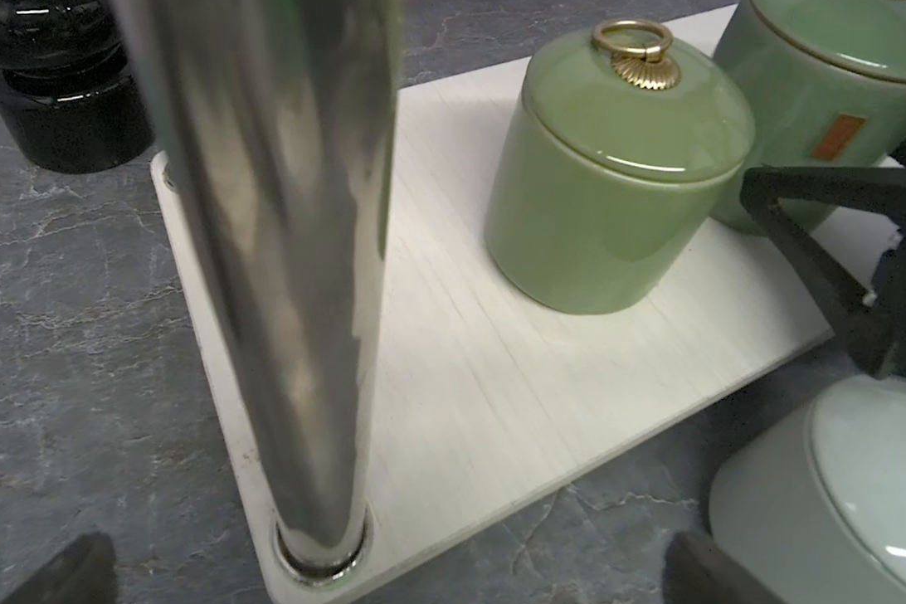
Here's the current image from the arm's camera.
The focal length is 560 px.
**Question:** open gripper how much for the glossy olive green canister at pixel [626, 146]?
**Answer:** 3 inches

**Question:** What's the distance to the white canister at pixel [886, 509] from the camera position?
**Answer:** 6 inches

